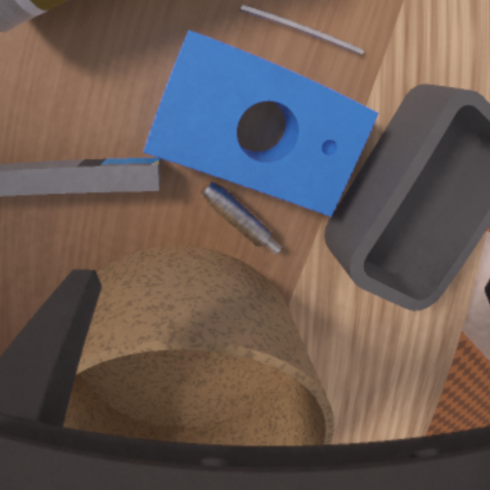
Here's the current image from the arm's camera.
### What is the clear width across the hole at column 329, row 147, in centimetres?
0.7

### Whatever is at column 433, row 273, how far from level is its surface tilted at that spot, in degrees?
90

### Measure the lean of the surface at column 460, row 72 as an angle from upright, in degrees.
90

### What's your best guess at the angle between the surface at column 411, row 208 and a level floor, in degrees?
0

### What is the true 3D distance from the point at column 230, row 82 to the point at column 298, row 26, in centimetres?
4.7

